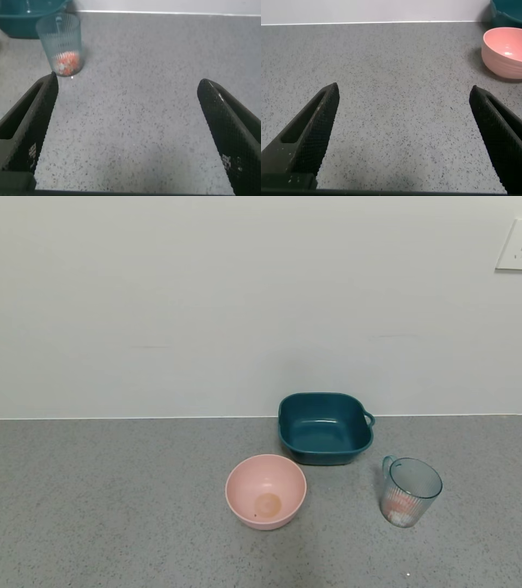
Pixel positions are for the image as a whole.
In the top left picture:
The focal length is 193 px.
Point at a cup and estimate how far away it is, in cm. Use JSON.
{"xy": [60, 44], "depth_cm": 35.2}
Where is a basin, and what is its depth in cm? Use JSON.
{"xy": [27, 9], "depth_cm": 60.2}
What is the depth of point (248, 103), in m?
0.363
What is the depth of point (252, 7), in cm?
60.7
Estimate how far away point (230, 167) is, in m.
0.087
